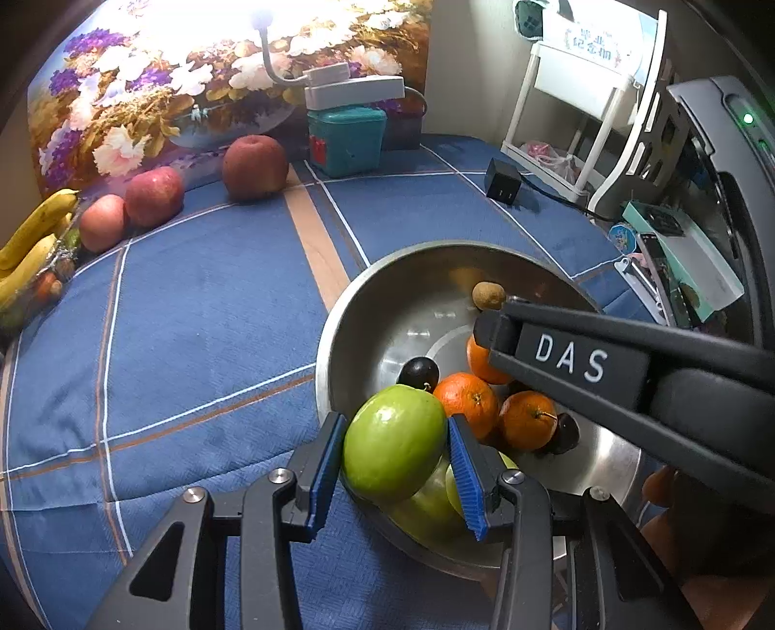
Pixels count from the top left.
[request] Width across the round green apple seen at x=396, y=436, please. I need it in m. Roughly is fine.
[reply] 0.03 metres
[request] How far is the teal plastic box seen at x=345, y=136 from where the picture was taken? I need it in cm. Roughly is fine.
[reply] 27 centimetres
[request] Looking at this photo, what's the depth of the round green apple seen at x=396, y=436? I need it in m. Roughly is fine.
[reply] 0.10 metres
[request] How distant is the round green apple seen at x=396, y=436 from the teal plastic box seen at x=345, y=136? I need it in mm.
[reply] 318 millimetres
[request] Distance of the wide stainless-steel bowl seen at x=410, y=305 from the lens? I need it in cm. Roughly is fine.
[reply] 21 centimetres
